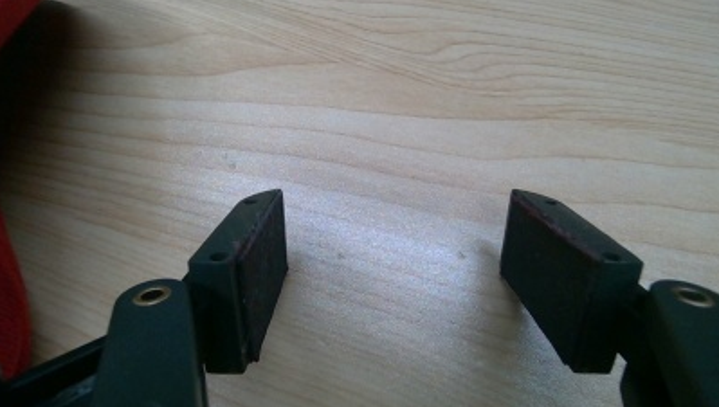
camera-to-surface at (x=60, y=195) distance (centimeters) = 12
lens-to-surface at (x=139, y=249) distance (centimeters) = 11
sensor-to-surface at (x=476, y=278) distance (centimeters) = 11
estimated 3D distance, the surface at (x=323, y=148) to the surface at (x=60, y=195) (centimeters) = 8
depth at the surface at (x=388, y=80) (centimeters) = 15
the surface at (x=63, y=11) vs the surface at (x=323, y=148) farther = surface at (x=63, y=11)
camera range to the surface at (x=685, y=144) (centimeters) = 13
